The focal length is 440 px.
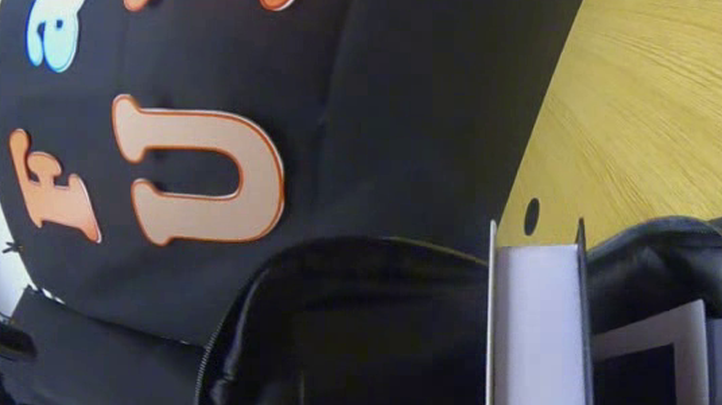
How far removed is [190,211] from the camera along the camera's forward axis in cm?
74.6

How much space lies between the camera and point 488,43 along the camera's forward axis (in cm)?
55.2

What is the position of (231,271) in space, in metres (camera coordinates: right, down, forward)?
(-0.265, 0.141, 0.824)

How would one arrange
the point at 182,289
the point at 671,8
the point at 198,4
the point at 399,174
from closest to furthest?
the point at 671,8
the point at 198,4
the point at 399,174
the point at 182,289

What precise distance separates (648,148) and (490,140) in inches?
13.95

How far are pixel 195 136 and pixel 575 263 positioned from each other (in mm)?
647

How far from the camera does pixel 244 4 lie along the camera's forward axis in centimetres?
53.3

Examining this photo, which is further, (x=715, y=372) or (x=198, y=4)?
(x=198, y=4)

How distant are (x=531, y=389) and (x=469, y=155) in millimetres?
580

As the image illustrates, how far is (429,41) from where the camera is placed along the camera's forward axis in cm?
55.6

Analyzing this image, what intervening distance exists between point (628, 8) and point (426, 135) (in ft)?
1.162

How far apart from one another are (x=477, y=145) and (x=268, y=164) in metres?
0.329

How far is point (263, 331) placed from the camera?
0.697 ft

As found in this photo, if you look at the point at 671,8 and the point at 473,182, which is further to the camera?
the point at 473,182

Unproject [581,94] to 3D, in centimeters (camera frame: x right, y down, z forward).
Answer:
(25.1, -15.4, 45.5)

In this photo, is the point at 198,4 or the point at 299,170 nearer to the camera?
the point at 198,4

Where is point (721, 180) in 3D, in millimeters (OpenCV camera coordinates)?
(213, -22, 195)

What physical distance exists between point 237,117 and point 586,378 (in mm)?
625

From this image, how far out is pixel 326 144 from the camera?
657 mm

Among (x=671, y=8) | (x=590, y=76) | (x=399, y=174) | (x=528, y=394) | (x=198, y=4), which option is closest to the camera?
(x=528, y=394)

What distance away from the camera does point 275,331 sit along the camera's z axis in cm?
21.5

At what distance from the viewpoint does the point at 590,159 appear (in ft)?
1.327

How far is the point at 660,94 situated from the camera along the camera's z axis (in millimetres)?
281
